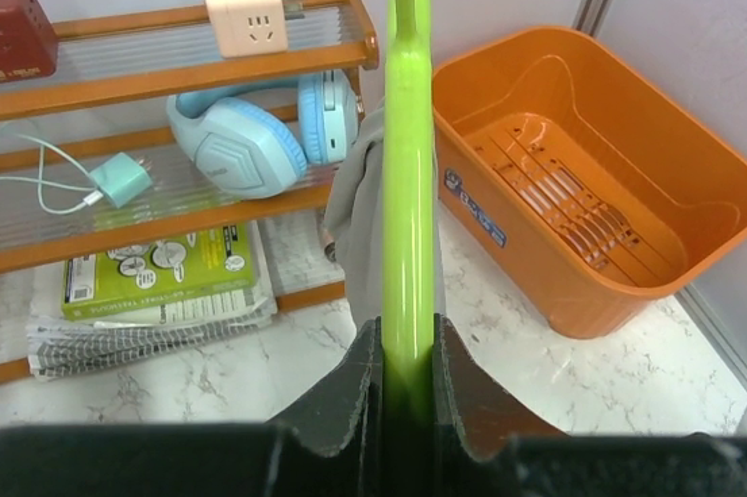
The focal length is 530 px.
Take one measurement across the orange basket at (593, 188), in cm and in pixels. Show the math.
True size ≈ 29.2 cm
Opposite edges: (485, 245), (661, 93)
Size in the image = √((661 − 485)² + (245 − 93)²) = 233 px
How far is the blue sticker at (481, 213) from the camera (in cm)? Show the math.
True size ≈ 11.8 cm
Opposite edges: (445, 173), (506, 241)
Size in the image = √((506 − 445)² + (241 − 173)²) = 91 px
Distance = focal length × true size ÷ size in the image = 530 × 11.8 ÷ 91 = 68.7 cm
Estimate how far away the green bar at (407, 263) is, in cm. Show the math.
True size ≈ 1.1 cm
Opposite edges: (383, 263), (433, 263)
Size in the image = 433 − 383 = 50 px
Distance = focal length × true size ÷ size in the image = 530 × 1.1 ÷ 50 = 11.7 cm
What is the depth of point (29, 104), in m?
0.40
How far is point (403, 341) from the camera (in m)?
0.11
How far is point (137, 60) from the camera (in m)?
0.45
